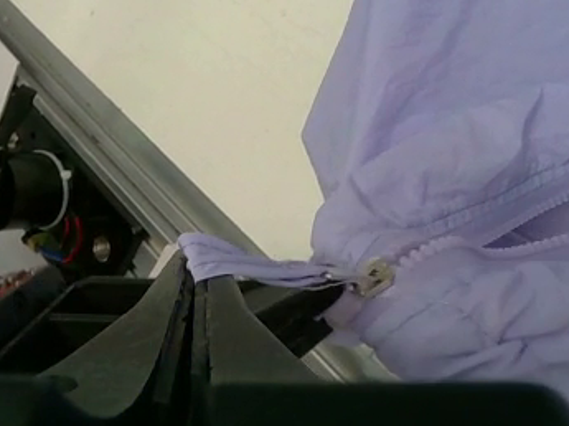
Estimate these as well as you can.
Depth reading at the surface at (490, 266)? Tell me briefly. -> 28.9 cm from the camera.
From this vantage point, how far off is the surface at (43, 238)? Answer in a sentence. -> Its depth is about 52.8 cm.
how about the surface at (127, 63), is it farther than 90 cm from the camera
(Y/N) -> N.
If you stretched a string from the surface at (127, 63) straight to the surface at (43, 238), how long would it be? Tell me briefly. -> About 16.4 cm apart.
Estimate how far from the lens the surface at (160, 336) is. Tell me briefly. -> 9.2 cm, roughly.
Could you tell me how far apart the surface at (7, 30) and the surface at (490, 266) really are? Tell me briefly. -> Around 49.3 cm.
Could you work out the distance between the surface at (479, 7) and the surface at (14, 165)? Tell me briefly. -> 34.0 cm or so.
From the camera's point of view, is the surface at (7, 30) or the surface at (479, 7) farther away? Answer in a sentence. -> The surface at (7, 30) is further.
